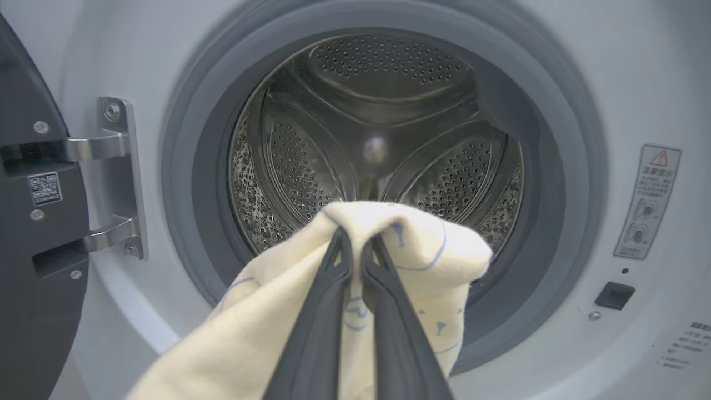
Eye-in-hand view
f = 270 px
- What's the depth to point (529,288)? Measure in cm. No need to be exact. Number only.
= 22
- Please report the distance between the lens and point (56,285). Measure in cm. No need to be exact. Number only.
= 19
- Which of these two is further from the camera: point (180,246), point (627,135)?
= point (180,246)
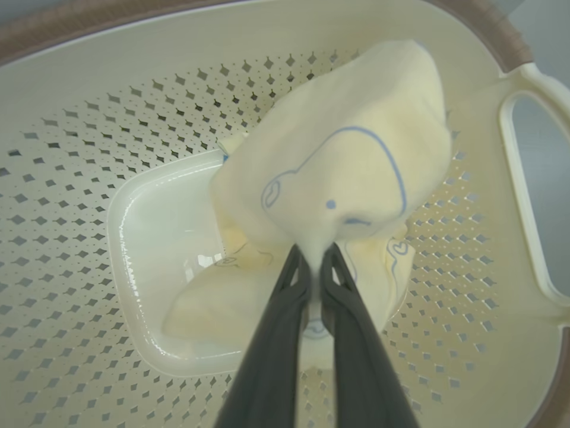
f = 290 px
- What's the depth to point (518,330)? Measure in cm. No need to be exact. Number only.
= 14
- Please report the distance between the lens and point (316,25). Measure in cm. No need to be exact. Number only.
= 15
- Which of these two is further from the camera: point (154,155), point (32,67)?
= point (154,155)
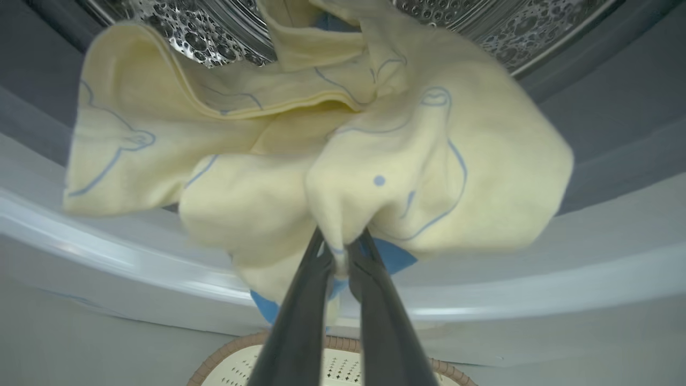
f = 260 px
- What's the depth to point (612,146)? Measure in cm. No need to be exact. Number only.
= 10
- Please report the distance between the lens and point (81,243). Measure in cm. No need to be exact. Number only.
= 17
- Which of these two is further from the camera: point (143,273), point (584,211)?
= point (143,273)
